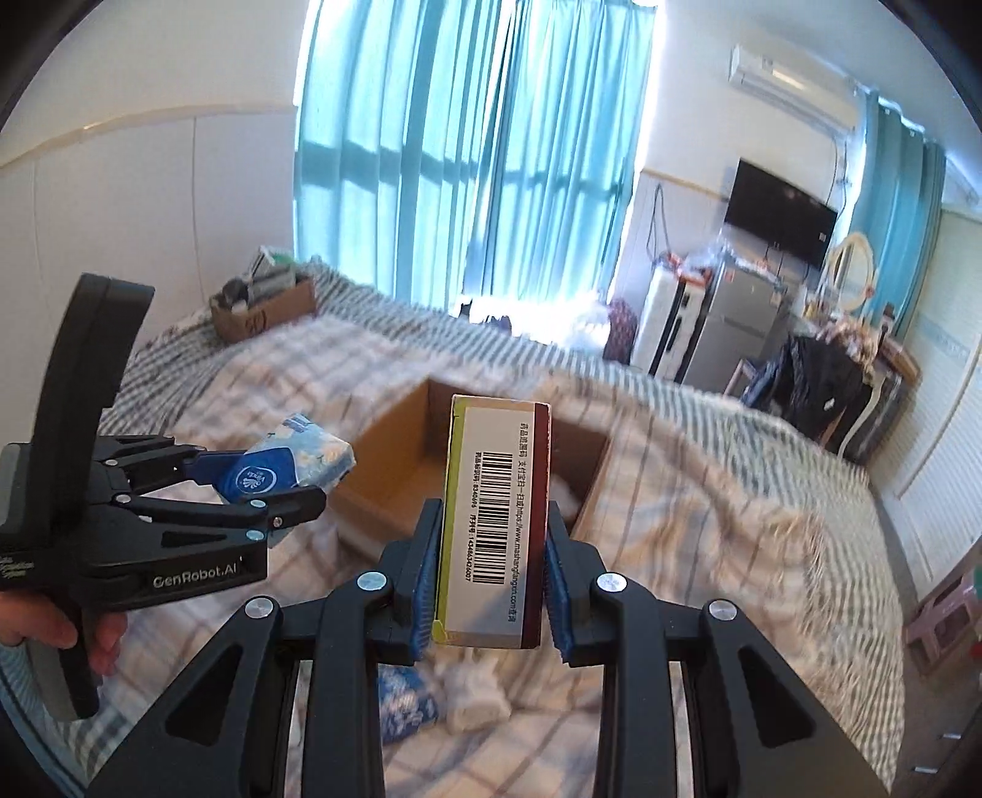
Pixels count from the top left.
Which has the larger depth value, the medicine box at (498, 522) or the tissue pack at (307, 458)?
tissue pack
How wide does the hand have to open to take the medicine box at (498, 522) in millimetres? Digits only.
27
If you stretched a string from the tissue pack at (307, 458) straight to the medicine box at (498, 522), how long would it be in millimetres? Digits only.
131
